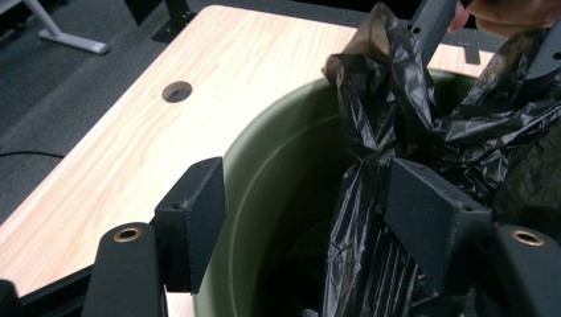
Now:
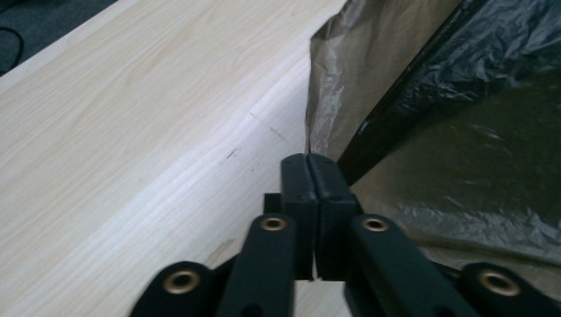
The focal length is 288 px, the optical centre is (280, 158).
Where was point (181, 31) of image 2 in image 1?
[70, 243]
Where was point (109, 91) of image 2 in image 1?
out of view
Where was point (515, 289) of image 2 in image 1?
on the gripper
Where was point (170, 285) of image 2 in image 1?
on the gripper
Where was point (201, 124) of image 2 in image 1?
out of view
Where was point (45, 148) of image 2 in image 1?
out of view
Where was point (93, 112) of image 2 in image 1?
out of view
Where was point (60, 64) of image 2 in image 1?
out of view
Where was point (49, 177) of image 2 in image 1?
out of view
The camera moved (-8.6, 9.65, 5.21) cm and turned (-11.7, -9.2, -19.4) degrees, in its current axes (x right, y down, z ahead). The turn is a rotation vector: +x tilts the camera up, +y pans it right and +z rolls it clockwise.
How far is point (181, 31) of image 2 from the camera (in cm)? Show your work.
Same point in image 1: (70, 243)
Lens distortion: small
Corrected for the turn = (70, 243) rotated by (11.7, 9.2, 19.4) degrees = (131, 119)
Disparity in y = 119 - 31 = 88 px
Pixels from centre = 119 - 158 = -39 px
Depth = (focal length × move down - pixels from centre × move ahead) / disparity = (288 × 9.65 - (-39) × 5.21) / 88 = (2779.2 - (-203.19)) / 88 = 2982.39 / 88 = 33.9 cm
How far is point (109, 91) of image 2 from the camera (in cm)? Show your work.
Same point in image 1: out of view, so can't triangulate
Estimated depth ≈ 30.2 cm
